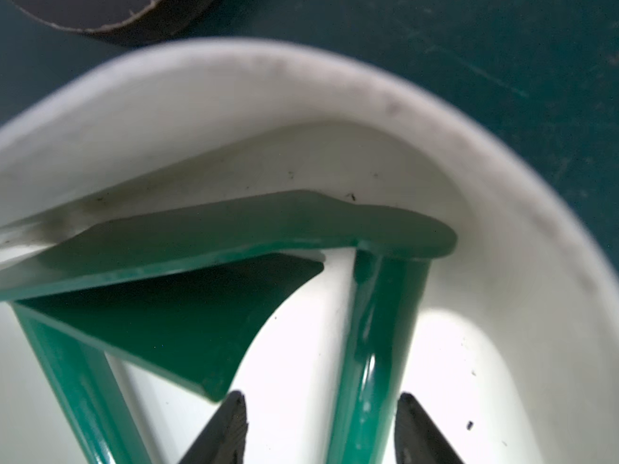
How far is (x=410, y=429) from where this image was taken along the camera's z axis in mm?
80

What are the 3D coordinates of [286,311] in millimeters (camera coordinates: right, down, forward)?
(-9, 30, 128)

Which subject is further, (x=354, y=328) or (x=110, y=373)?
(x=110, y=373)

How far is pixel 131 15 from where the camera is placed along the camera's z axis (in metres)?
0.099

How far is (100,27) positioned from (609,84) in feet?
0.489

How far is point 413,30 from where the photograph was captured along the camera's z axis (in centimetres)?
9.2

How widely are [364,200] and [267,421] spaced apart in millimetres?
107

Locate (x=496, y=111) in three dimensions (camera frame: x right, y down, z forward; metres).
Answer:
(0.054, -0.033, 0.091)

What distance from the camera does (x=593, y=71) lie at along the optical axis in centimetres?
8.1

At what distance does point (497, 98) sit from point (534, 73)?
1.0 cm

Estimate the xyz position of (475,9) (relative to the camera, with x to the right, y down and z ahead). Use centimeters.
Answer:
(4.6, -5.7, 8.6)

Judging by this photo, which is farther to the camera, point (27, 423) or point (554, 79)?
point (27, 423)

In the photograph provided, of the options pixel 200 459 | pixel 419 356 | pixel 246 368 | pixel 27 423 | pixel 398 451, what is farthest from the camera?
pixel 27 423

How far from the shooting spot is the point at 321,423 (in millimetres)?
137

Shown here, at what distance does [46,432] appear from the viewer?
185mm

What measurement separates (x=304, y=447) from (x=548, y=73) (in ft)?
0.525

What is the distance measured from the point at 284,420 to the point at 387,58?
14.2 cm

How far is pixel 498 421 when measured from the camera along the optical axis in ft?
0.374

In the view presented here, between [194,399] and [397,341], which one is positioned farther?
[194,399]

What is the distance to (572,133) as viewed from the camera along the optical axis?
86 millimetres

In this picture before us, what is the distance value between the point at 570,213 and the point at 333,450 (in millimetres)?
106

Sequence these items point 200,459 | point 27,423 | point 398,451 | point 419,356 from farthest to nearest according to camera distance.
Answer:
point 27,423, point 419,356, point 398,451, point 200,459

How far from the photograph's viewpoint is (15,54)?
0.459ft
